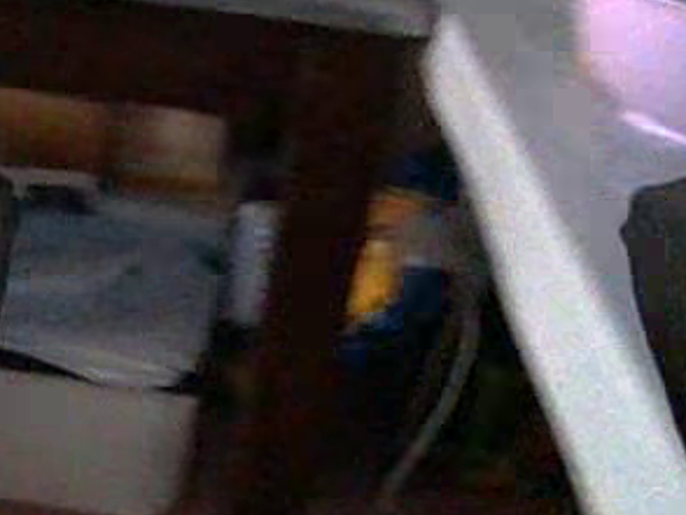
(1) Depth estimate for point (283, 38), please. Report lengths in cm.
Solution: 56.4 cm
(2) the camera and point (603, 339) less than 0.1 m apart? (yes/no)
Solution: no
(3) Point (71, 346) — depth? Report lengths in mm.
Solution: 966 mm
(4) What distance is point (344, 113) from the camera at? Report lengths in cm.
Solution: 60.0 cm
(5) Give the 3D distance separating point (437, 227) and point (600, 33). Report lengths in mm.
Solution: 568 mm
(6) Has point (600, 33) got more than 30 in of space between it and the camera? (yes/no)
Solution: no
